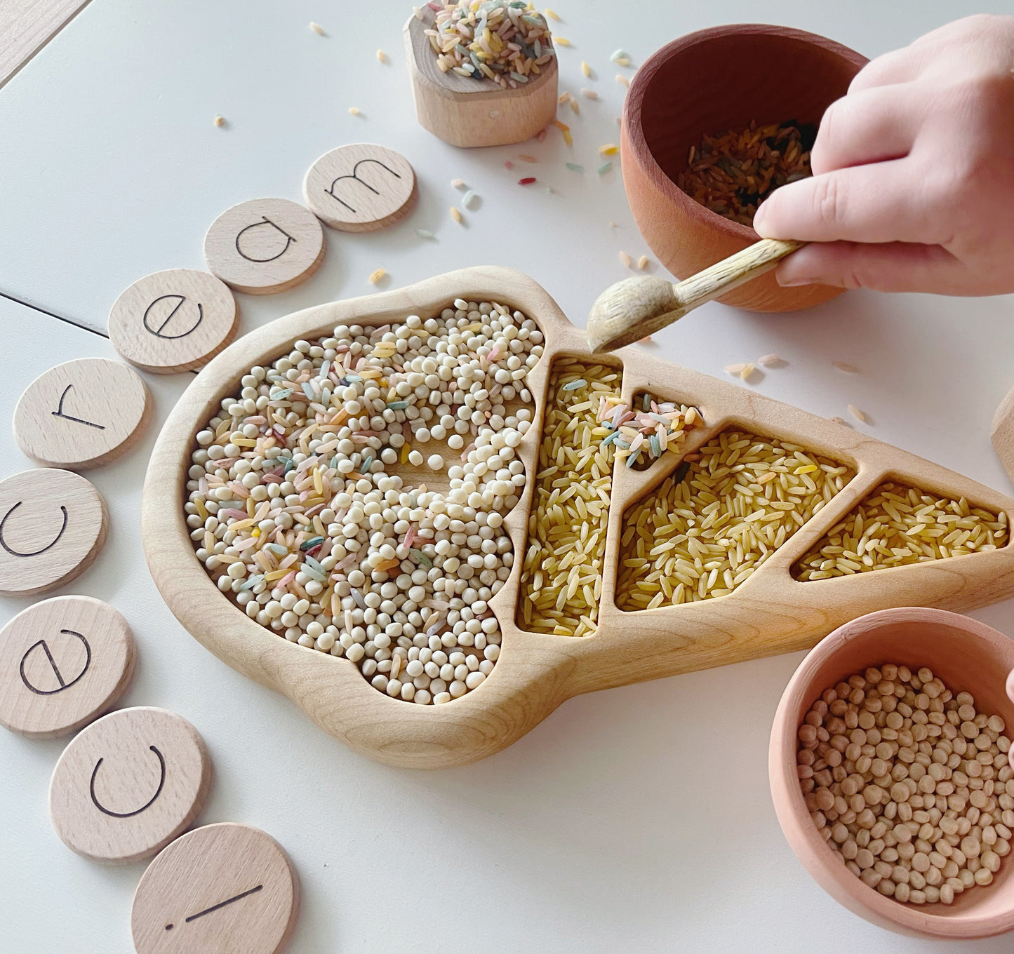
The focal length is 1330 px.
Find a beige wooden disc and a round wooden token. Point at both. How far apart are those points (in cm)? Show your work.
Beige wooden disc: pixel (129, 783), depth ~ 39.4 cm
Round wooden token: pixel (216, 895), depth ~ 38.2 cm
Offset across the image ~ 4.1 cm
Depth offset = 39.4 - 38.2 = 1.2 cm
Total distance = sqrt(offset across the image**2 + depth offset**2) = sqrt(4.1**2 + 1.2**2) = 4.3 cm
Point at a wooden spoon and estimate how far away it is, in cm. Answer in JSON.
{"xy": [670, 299], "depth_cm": 38.0}
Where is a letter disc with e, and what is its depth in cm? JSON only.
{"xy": [172, 320], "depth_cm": 46.5}
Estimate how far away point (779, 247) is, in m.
0.39
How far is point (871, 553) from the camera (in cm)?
40.6
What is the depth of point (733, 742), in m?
0.41
